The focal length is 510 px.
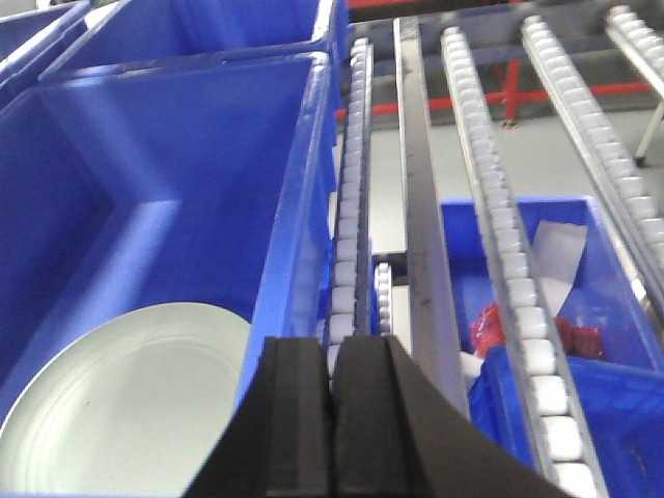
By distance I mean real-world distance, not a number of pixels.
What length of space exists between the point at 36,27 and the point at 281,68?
42.7 centimetres

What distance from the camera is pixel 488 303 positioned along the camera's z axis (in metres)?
1.088

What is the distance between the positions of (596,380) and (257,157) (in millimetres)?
540

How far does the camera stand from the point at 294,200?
0.350 meters

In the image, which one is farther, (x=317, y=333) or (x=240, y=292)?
(x=240, y=292)

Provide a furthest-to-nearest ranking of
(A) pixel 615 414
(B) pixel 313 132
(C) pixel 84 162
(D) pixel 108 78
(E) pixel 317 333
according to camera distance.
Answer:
(A) pixel 615 414, (C) pixel 84 162, (D) pixel 108 78, (E) pixel 317 333, (B) pixel 313 132

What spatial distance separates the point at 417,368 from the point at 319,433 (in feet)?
0.093

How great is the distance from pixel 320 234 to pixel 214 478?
418 millimetres

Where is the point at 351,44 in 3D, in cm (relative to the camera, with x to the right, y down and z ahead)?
(3.5, -35.6, 97.9)

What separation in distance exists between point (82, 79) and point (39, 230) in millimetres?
174

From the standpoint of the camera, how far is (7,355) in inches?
19.15

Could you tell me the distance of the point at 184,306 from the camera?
0.463 meters

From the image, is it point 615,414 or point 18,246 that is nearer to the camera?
point 18,246

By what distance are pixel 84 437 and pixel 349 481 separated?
0.409 meters

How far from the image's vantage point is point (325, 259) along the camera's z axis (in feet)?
1.739

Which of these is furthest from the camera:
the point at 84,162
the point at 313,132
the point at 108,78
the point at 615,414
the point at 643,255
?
the point at 615,414

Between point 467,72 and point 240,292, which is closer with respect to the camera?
point 240,292

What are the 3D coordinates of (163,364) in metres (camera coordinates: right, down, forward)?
(-0.146, 0.115, 0.446)

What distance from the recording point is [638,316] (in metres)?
0.868

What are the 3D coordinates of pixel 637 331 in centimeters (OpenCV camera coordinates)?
(50.4, 16.5, 86.0)

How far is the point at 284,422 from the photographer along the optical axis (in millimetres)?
86

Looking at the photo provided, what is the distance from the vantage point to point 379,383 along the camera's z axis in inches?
3.90

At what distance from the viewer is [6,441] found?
39.9 centimetres
